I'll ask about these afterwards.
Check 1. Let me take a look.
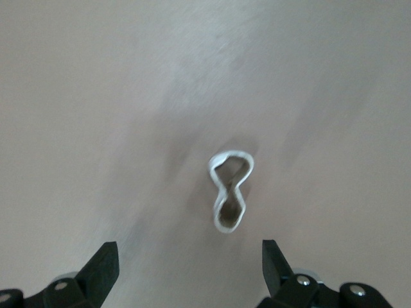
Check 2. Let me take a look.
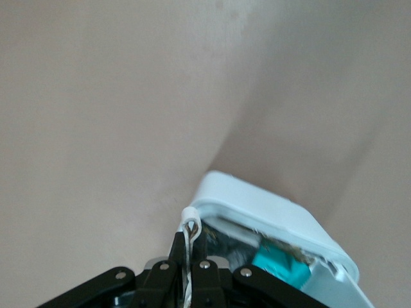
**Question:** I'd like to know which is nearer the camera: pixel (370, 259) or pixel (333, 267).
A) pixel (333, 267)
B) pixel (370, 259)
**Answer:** A) pixel (333, 267)

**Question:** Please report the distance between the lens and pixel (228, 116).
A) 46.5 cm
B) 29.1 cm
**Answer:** B) 29.1 cm

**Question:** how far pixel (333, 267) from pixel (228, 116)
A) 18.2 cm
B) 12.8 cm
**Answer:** A) 18.2 cm

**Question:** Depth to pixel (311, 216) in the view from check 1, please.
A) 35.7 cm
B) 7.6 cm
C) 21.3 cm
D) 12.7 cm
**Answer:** C) 21.3 cm

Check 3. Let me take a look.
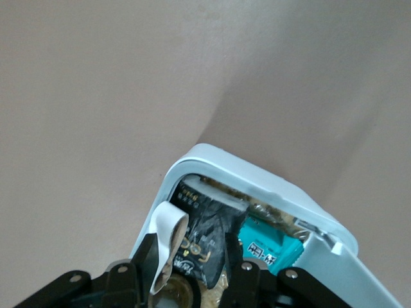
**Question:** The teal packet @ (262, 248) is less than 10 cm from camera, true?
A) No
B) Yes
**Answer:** A) No

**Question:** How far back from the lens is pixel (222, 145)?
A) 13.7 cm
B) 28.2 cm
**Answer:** B) 28.2 cm

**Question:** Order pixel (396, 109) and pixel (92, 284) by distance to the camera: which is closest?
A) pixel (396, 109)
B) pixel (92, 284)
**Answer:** B) pixel (92, 284)

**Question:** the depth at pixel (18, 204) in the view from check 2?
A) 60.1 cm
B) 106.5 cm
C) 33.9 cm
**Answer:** C) 33.9 cm

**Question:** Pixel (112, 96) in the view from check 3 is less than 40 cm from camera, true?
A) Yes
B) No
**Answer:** A) Yes

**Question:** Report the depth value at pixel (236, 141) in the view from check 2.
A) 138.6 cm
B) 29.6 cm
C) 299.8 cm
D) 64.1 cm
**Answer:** B) 29.6 cm

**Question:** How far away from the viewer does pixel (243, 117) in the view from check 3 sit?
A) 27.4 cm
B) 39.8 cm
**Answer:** A) 27.4 cm

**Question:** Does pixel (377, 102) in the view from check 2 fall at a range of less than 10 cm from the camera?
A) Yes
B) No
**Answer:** B) No

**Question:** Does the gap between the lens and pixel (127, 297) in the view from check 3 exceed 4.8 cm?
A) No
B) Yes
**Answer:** B) Yes

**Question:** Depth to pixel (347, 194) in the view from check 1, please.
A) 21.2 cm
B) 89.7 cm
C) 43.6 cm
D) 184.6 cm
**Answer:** A) 21.2 cm

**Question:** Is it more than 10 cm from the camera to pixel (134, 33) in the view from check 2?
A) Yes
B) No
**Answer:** A) Yes

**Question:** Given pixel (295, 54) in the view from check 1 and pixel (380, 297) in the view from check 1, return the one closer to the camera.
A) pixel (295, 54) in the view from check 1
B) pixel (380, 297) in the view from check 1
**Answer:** B) pixel (380, 297) in the view from check 1

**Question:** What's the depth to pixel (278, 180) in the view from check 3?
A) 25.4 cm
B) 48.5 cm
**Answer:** A) 25.4 cm

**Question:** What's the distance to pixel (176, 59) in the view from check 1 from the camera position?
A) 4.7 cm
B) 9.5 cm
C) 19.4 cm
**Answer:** C) 19.4 cm

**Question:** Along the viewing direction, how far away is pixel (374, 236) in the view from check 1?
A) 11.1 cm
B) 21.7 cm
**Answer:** B) 21.7 cm

